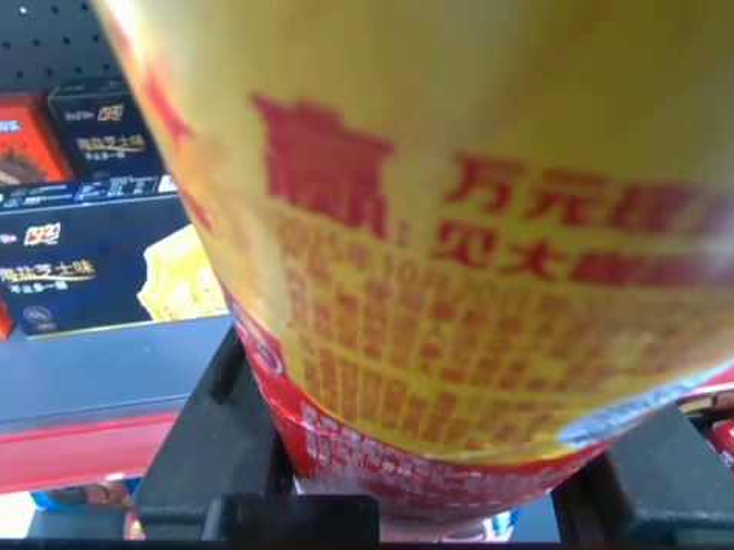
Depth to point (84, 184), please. Point (84, 184) sits about 0.311 meters away.
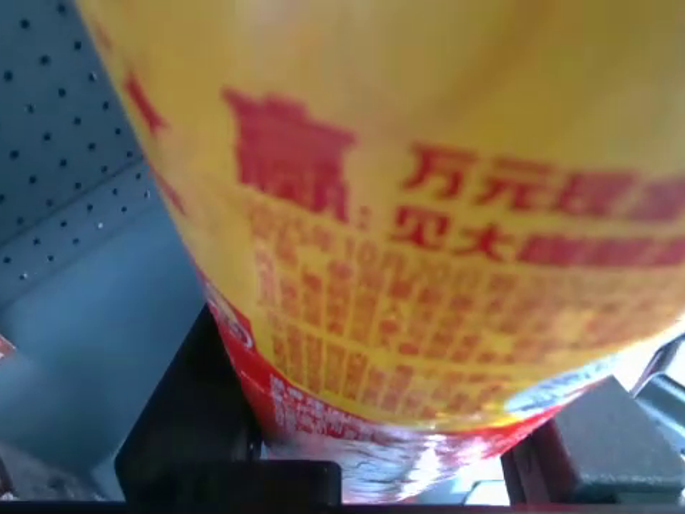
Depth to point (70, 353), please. Point (70, 353) sits about 0.352 meters away.
